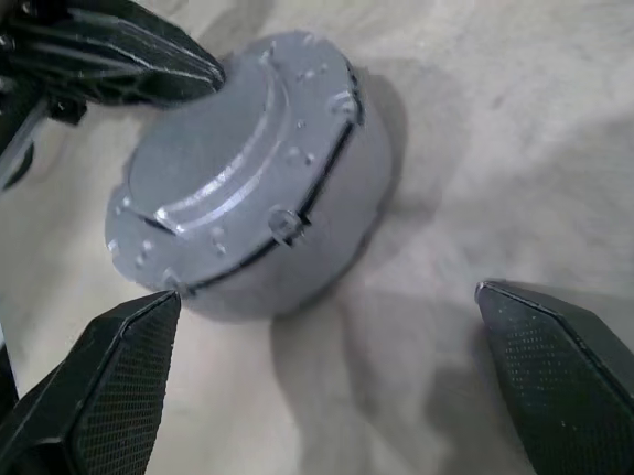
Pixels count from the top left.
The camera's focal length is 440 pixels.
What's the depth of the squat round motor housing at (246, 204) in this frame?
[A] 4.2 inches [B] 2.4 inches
[A] 4.2 inches
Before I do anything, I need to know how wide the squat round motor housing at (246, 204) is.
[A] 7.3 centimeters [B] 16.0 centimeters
[A] 7.3 centimeters
